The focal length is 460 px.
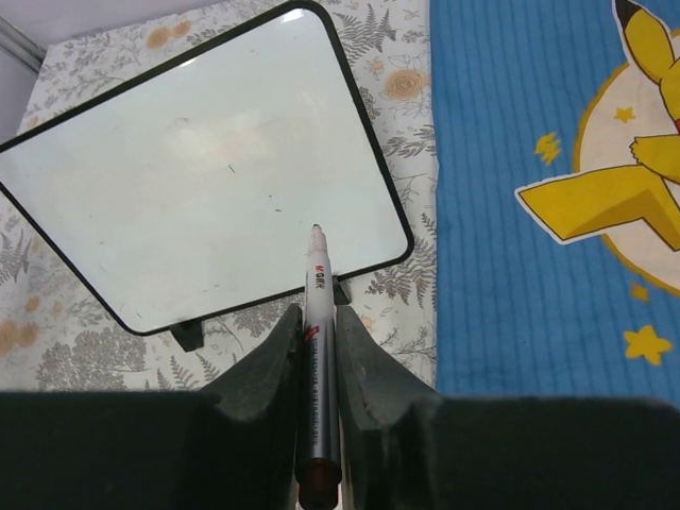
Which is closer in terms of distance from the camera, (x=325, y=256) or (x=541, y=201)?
(x=325, y=256)

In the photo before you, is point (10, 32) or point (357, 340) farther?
point (10, 32)

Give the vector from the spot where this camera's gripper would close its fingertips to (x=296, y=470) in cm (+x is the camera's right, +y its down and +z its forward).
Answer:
(-0.3, 2.4, -5.6)

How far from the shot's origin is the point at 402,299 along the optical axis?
0.404 metres

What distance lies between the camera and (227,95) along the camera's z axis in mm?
312

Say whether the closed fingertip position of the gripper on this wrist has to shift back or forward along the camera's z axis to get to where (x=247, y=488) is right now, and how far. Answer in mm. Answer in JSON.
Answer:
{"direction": "back", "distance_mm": 94}

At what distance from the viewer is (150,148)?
33.7 cm

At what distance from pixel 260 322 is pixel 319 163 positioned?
0.585ft

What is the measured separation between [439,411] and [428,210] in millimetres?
399

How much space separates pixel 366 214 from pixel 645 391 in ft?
0.742

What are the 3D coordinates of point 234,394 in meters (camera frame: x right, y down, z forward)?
(-0.018, 0.024, 0.077)

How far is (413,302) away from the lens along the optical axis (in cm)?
40.0

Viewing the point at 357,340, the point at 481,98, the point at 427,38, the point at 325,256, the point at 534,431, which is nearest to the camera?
the point at 534,431

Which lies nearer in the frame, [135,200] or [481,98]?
[135,200]

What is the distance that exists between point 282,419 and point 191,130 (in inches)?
11.63

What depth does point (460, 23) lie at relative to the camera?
1.523 feet

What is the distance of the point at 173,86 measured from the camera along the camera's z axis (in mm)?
310

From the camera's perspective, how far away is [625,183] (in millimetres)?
370

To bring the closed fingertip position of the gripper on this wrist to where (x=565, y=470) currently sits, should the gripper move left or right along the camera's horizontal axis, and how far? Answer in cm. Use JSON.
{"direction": "right", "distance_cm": 2.1}

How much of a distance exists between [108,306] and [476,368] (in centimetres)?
33.8

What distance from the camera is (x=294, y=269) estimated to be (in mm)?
395

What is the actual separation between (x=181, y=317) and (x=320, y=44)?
0.278 m

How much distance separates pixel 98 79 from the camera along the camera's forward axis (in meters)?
0.659

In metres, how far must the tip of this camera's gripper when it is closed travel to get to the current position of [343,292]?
0.252

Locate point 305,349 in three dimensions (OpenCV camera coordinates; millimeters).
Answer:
(-9, 25, 122)

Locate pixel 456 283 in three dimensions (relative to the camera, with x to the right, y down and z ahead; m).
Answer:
(0.096, 0.023, 0.383)

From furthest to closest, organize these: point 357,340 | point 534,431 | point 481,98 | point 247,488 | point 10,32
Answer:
point 10,32
point 481,98
point 357,340
point 247,488
point 534,431
